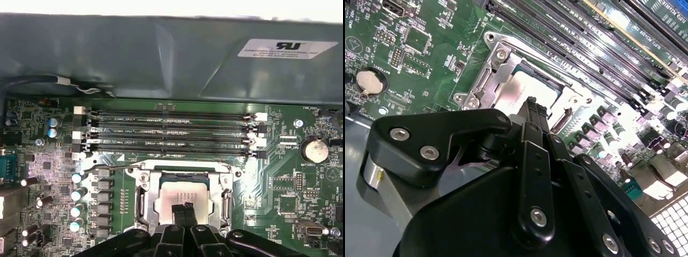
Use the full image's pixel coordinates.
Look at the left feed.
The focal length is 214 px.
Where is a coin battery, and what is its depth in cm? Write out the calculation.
Position in the image: (314, 150)
Edges: (300, 150), (328, 150)
Size in the image = 328 - 300 = 28 px
Actual size: about 2.3 cm
Depth = focal length * actual size / size in the image = 214 * 2.3 / 28 = 17.6 cm
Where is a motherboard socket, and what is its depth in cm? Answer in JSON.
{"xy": [140, 201], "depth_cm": 18.3}
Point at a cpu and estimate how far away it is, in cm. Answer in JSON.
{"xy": [172, 192], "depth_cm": 17.9}
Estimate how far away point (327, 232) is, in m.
0.174
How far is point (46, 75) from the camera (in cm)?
13.5
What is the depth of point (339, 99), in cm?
16.5
